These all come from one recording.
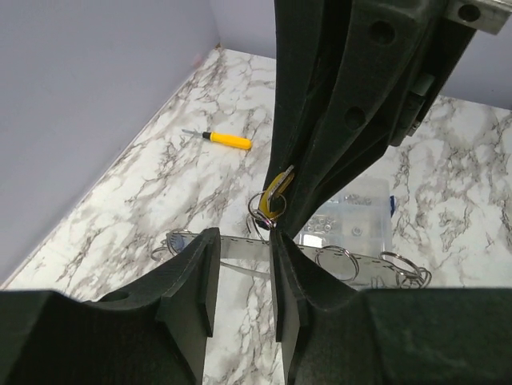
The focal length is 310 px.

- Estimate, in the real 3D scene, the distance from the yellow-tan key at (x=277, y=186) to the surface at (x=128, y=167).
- 0.535 metres
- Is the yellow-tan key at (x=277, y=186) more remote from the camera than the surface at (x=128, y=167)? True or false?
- false
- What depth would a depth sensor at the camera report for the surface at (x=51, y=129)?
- 0.491 metres
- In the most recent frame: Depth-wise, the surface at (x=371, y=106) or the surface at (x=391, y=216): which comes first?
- the surface at (x=371, y=106)
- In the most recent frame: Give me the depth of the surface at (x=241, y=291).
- 0.452 metres
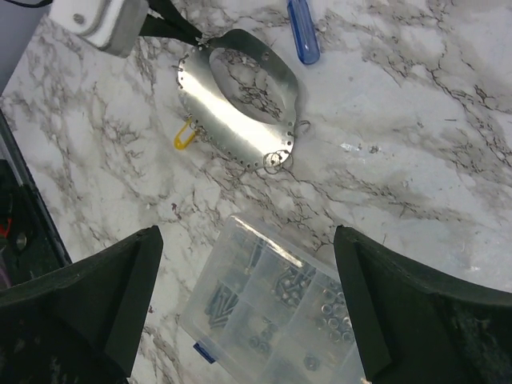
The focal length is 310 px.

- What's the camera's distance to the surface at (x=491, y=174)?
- 0.244 metres
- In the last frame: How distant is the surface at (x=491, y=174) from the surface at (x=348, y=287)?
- 0.196 metres
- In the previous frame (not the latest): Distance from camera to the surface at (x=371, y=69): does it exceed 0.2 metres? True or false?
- false
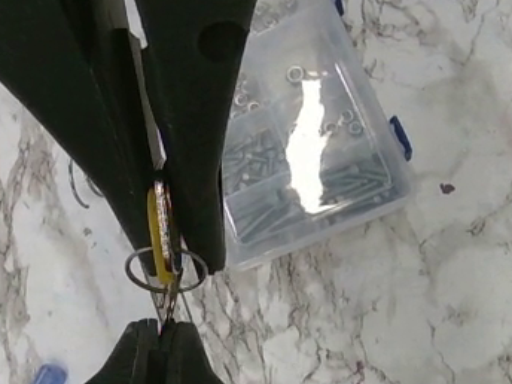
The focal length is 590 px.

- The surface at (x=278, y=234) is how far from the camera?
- 0.415 metres
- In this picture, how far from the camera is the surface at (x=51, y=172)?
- 0.491 metres
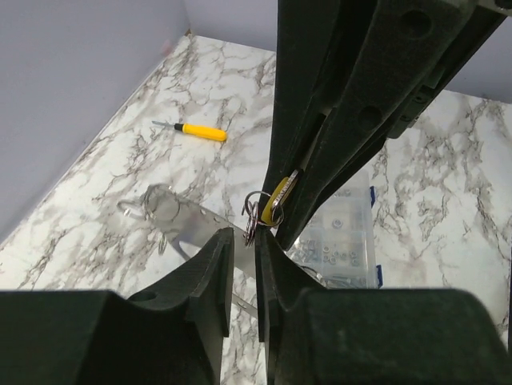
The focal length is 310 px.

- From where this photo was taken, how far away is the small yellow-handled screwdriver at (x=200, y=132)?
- 0.566 metres
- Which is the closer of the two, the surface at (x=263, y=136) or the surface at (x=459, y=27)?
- the surface at (x=459, y=27)
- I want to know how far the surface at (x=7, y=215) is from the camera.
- 0.490 metres
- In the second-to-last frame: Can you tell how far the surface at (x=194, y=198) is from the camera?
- 0.128 metres
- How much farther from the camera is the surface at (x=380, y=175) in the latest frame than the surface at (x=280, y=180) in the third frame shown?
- 0.081 metres
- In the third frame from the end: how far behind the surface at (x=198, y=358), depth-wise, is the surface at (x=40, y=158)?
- 0.198 metres
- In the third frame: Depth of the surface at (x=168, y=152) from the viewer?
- 0.118 metres
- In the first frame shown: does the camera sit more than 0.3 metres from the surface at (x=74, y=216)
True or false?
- true
